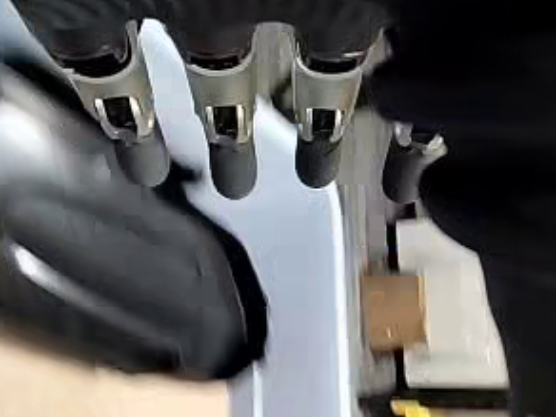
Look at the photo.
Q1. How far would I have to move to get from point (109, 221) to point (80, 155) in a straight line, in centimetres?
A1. 4 cm.

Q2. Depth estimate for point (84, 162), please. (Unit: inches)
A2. 14 in.

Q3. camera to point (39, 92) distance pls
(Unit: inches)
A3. 13 in.

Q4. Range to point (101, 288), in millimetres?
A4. 349 mm.

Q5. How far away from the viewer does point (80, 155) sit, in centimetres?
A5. 35 cm.

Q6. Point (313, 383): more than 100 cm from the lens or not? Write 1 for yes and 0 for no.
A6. 0

